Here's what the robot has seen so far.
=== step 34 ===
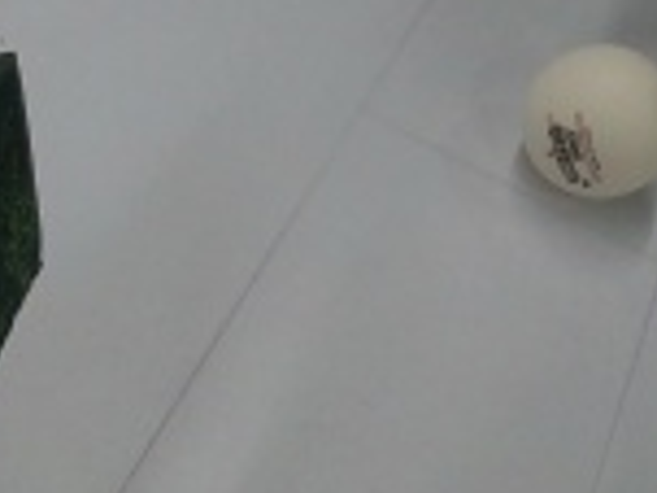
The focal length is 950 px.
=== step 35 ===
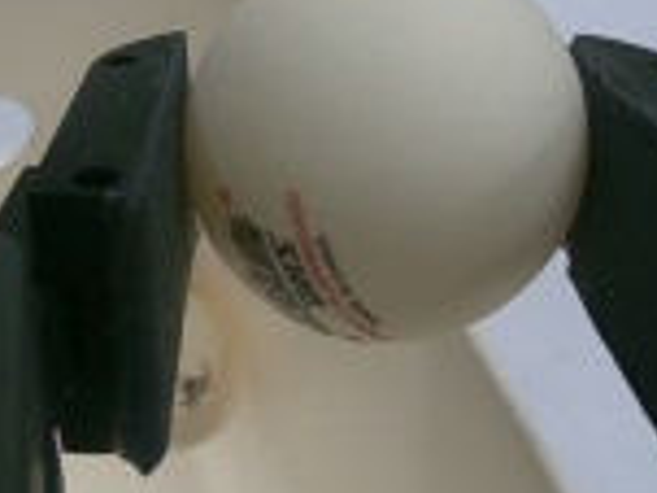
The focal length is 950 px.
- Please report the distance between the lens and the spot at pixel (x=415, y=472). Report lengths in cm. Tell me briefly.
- That's 18.3 centimetres.
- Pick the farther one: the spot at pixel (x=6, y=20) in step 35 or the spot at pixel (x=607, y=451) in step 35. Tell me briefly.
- The spot at pixel (x=607, y=451) in step 35, I'd say.
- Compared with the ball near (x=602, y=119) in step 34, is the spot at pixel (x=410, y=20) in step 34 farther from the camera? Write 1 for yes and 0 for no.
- 1
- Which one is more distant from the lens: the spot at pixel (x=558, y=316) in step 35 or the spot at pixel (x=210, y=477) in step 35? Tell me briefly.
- My answer is the spot at pixel (x=558, y=316) in step 35.
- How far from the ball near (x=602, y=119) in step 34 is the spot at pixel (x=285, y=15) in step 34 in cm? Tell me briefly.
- Just about 10.0 centimetres.
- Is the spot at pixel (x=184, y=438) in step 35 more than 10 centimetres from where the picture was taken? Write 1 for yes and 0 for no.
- 1
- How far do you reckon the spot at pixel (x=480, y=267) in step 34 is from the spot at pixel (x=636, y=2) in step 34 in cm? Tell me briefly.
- ~12.5 centimetres
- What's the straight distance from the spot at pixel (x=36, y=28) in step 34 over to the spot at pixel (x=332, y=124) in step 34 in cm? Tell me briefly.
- It comes to 8.7 centimetres.
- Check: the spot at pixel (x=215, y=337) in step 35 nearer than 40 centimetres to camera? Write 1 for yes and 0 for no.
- 1
